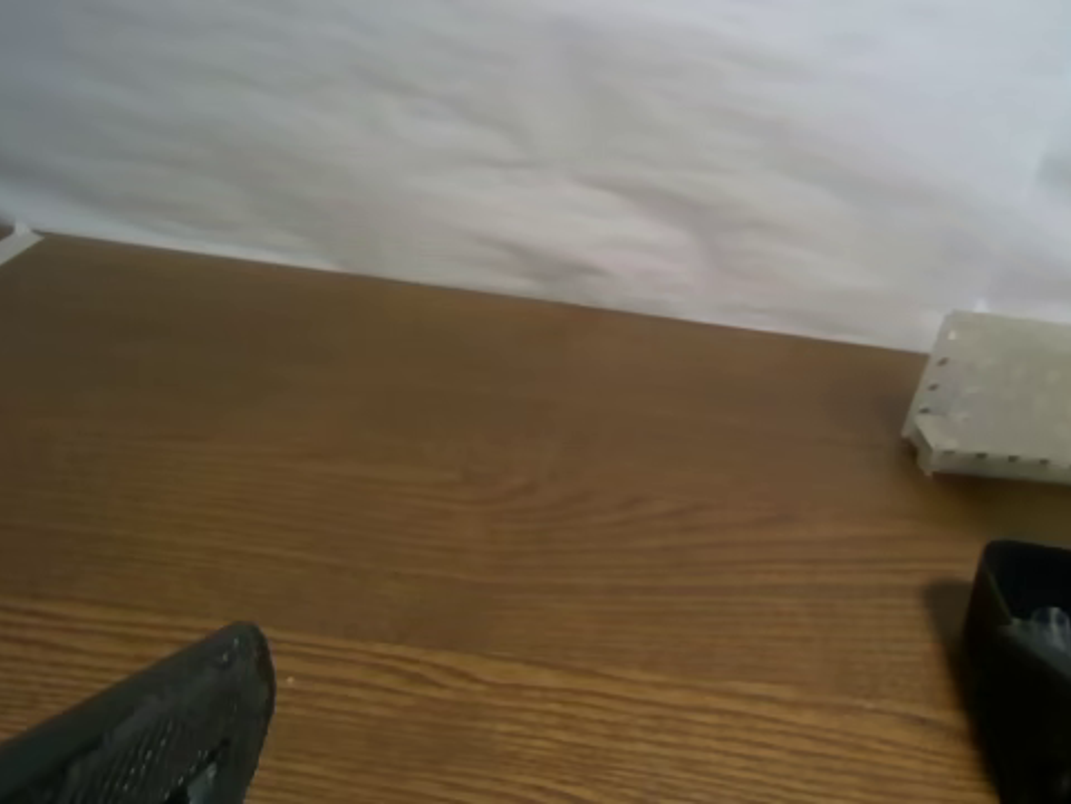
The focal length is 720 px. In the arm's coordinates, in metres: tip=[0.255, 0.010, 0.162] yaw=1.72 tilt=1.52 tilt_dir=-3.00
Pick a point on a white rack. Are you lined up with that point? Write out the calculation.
White rack: pixel (1060, 403)
Going straight down, the gripper lands: below the image
Gap right in the image ≈ 0.281 m
Gap up in the image ≈ 0.332 m
Image right, in the arm's axes = (cos(yaw), sin(yaw)) = (cos(1.72), sin(1.72)) = (-0.149, 0.989)
Image up, in the arm's axes = (-sin(yaw), cos(yaw)) = (-0.989, -0.149)
Move = gap right × image right + gap up × image up = 0.281 × (-0.149, 0.989) + 0.332 × (-0.989, -0.149) = (-0.370, 0.228) m
New position = tip + move = (0.255, 0.010) + (-0.370, 0.228) = (-0.115, 0.238) m
Length of the move = √((-0.370)² + 0.228²) = 0.435 m
Lined up (within 0.02 m)? 0.435 ≥ 0.02, so no
